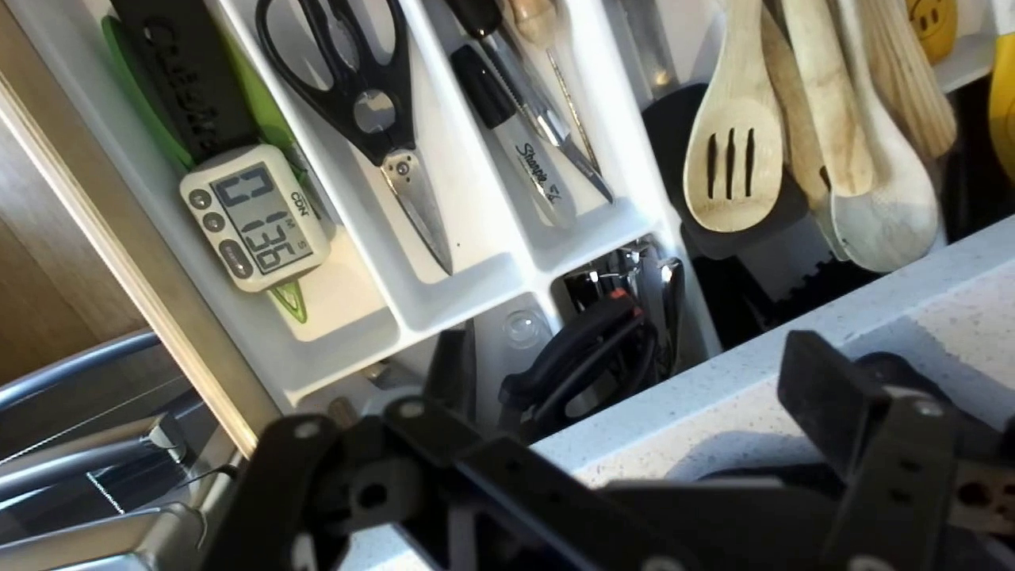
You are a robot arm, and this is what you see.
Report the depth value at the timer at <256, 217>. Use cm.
35.7 cm
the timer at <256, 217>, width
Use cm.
6.4 cm
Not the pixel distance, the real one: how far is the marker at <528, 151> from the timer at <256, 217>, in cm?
17.6 cm
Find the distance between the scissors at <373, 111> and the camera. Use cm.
36.1 cm
